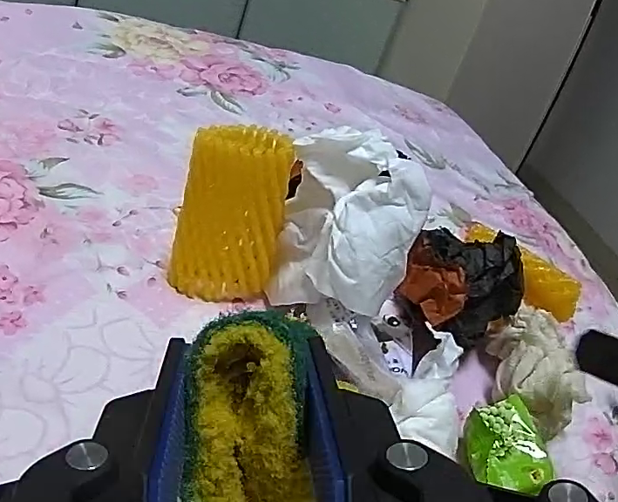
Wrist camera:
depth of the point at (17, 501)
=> The depth of the point at (17, 501) is 2.3 inches.
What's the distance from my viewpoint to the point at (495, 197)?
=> Seen from the camera, the point at (495, 197) lies at a depth of 17.5 inches.
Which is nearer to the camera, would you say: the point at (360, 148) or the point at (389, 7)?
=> Weighing the point at (360, 148) against the point at (389, 7) for camera distance, the nearer is the point at (360, 148).
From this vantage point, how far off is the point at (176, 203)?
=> The camera's distance to the point at (176, 203) comes out to 11.5 inches.
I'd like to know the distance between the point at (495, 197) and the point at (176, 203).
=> The estimated distance from the point at (176, 203) to the point at (495, 197) is 11.1 inches.
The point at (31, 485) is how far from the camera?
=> The range from the camera to the point at (31, 485) is 2.4 inches.
